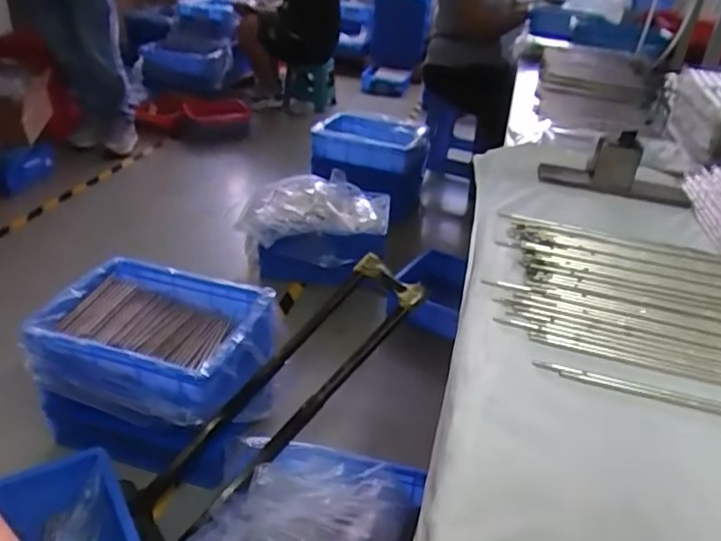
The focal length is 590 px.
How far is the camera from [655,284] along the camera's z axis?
0.569m

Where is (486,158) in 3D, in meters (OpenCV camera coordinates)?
(0.187, -0.166, 0.861)

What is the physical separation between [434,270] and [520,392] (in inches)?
56.07

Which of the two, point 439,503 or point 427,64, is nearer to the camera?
point 439,503

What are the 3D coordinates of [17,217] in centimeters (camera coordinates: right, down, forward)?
(-111.0, -17.3, 197.4)

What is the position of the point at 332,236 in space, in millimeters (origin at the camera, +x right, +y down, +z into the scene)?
(-81, -100, 1740)

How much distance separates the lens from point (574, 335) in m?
0.523

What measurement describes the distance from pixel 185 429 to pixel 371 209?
0.900 meters

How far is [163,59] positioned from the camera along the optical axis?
248.7 centimetres

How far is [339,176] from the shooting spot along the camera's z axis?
1875 millimetres

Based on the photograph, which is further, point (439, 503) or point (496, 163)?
point (496, 163)

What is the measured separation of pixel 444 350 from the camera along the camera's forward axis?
1.617 meters

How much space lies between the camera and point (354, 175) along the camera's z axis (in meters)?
2.121

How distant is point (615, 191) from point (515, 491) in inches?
21.90

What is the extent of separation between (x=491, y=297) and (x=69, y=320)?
0.984m

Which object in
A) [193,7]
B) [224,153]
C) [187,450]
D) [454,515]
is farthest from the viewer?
[193,7]

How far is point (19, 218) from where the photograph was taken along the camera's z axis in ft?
6.500

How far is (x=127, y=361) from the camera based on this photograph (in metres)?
1.108

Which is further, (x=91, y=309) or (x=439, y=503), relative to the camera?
(x=91, y=309)

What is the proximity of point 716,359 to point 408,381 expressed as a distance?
1.013 metres

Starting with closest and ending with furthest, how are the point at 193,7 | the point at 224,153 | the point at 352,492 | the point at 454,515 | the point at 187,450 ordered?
the point at 454,515 → the point at 352,492 → the point at 187,450 → the point at 224,153 → the point at 193,7

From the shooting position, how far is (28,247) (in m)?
1.947

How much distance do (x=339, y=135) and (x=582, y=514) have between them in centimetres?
176.2
